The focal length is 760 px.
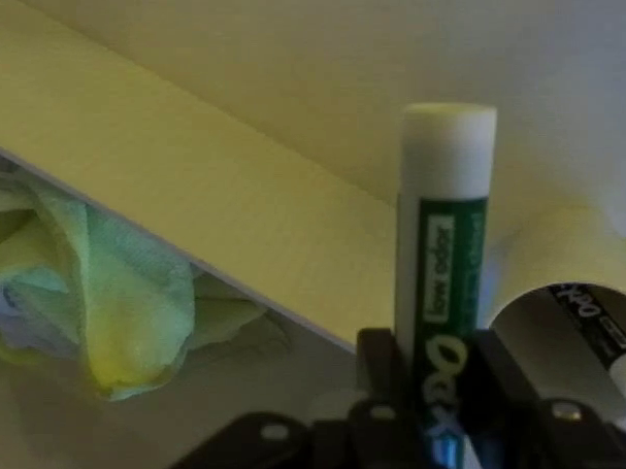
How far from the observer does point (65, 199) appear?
12.74 inches

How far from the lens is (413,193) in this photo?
152mm

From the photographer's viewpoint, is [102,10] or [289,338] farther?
[289,338]

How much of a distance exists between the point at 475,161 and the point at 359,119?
288 mm

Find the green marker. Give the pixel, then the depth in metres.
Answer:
(449, 245), 0.152 metres

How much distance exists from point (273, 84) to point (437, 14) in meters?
0.099

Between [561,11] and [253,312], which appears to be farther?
[253,312]

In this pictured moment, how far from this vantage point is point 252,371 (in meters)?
0.525

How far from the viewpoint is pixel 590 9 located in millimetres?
378

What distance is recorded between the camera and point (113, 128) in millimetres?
351

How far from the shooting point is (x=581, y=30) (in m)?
0.383

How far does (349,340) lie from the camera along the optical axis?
30.4 cm

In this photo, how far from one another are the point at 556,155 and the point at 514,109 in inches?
1.33

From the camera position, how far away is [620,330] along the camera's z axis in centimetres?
35.0

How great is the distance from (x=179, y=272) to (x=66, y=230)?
0.055 m

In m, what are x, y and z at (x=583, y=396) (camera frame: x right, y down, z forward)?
(0.129, 0.078, 0.362)

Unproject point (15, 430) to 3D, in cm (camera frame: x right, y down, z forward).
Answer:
(-21.8, 14.4, 54.2)

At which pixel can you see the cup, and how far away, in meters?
(563, 255), 0.347 meters

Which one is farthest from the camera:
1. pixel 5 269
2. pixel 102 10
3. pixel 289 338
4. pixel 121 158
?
pixel 289 338
